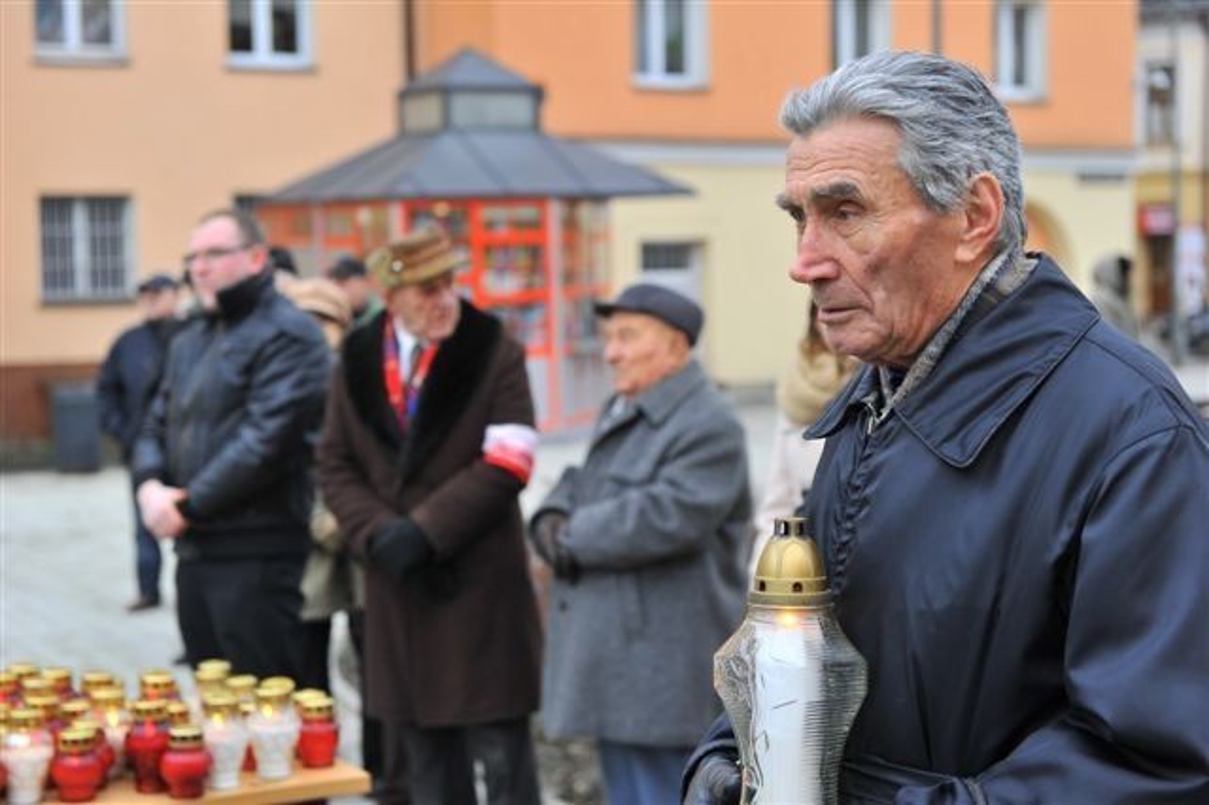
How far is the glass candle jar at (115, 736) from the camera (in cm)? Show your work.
Endpoints: (98, 688), (119, 773)
True size: about 21.5 cm
Size in the image = sqrt((119 - 98)^2 + (773 - 688)^2) = 88 px
Focal length: about 2990 px
Distance = focal length * true size / size in the image = 2990 * 21.5 / 88 = 730.5 cm
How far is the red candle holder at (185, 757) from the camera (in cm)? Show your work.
Endpoints: (185, 725), (185, 799)
True size: about 16.8 cm
Size in the image = 799 - 725 = 74 px
Distance = focal length * true size / size in the image = 2990 * 16.8 / 74 = 678.8 cm
